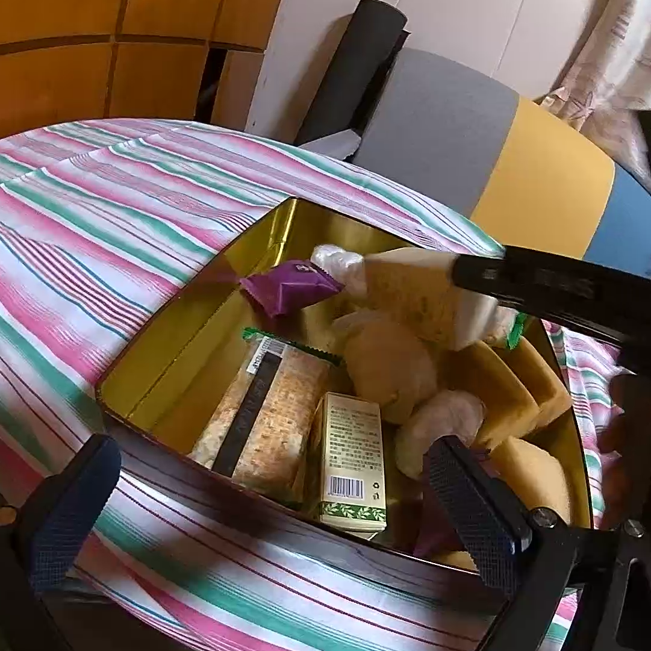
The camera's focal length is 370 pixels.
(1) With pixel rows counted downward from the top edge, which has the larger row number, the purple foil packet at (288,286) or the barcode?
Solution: The barcode.
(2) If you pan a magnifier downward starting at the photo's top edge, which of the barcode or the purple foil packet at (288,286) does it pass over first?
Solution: The purple foil packet.
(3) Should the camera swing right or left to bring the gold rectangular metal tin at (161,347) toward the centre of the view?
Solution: Left.
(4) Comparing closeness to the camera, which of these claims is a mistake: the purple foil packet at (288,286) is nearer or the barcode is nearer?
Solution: The purple foil packet is nearer.
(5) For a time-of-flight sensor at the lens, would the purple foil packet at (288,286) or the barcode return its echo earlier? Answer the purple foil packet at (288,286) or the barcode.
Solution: The barcode.
